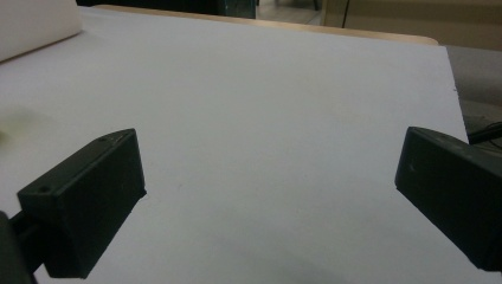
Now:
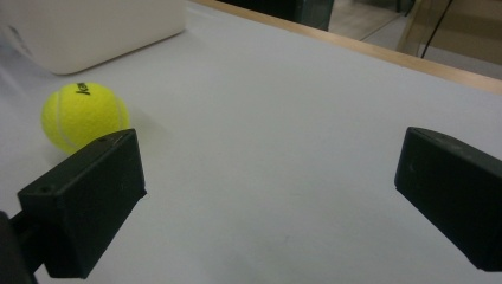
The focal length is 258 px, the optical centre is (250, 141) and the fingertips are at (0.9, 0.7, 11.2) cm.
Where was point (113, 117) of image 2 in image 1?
out of view
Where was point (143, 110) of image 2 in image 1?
[31, 107]
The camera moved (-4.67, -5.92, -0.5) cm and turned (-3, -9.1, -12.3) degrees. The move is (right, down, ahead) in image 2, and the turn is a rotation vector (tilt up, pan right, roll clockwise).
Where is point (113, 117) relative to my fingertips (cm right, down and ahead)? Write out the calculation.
In image 1: out of view, so can't triangulate
Estimated depth ~ 21.8 cm
Right of the camera = (x - centre x) * depth / focal length = (113 - 250) * 21.8 / 258 = -11.6 cm
Down from the camera = (y - centre y) * depth / focal length = (117 - 141) * 21.8 / 258 = -2.0 cm
Offset = (right, down, depth) - fingertips = (-11.6, -2.0, 21.8) - (0.9, 0.7, 11.2) = (-12.5, -2.7, 10.6) cm
Between the fingers? no
